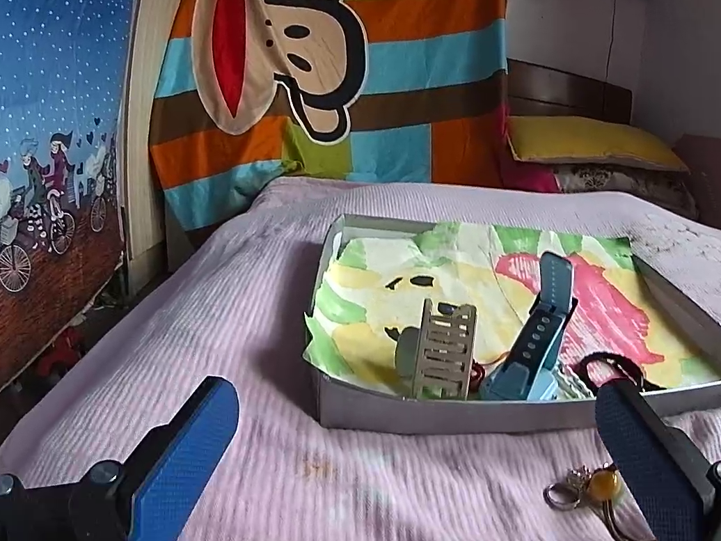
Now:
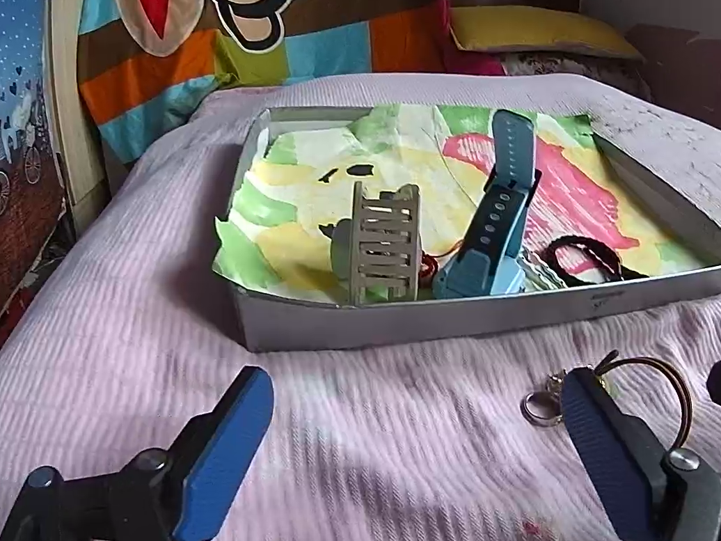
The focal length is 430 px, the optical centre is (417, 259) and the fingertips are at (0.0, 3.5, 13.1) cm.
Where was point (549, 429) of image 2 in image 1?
[565, 512]
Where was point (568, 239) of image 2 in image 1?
[599, 355]
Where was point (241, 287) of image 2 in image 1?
[325, 374]
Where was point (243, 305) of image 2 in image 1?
[323, 389]
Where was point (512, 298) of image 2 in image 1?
[545, 404]
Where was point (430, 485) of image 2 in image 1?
out of view
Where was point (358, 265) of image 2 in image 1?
[421, 368]
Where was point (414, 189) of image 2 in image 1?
[472, 309]
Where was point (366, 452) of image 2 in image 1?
[414, 513]
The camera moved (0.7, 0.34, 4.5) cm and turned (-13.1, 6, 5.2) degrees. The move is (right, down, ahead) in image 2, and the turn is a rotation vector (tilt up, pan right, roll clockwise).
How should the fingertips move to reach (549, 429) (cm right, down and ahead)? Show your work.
Match in image 1: (565, 512)
Lens distortion: too large to triangulate
Estimated depth ≈ 18.0 cm
Right of the camera ≈ 6.1 cm
Down from the camera ≈ 7.8 cm
From the fingertips = (right, down, depth) - fingertips = (6.1, 7.8, 18.0) - (0.0, 3.5, 13.1) = (6.1, 4.3, 4.9) cm
Is that point where the fingertips would close? no
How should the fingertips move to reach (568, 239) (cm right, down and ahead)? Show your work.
Match in image 1: (599, 355)
Lens distortion: too large to triangulate
Estimated depth ≈ 28.6 cm
Right of the camera ≈ 10.5 cm
Down from the camera ≈ -1.4 cm
From the fingertips = (right, down, depth) - fingertips = (10.5, -1.4, 28.6) - (0.0, 3.5, 13.1) = (10.5, -4.9, 15.5) cm
Is that point where the fingertips would close? no
